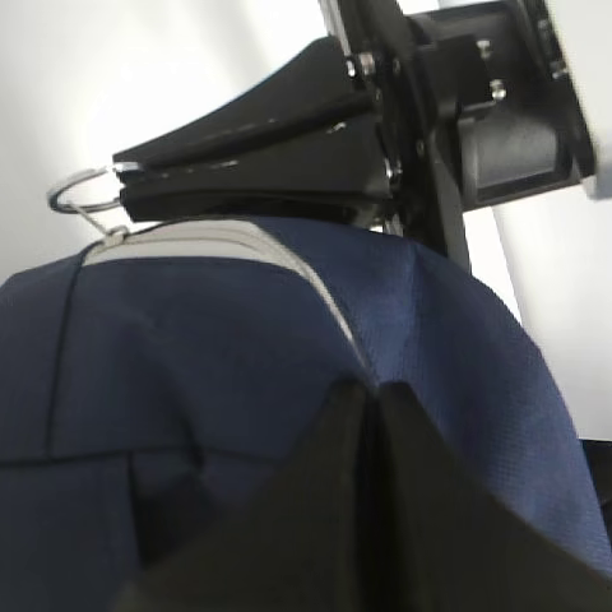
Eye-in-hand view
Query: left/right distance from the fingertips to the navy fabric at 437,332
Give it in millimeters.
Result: From here, 14 millimeters right.
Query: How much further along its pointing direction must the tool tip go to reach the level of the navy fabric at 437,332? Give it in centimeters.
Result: Roughly 2.1 centimeters ahead of the tips.
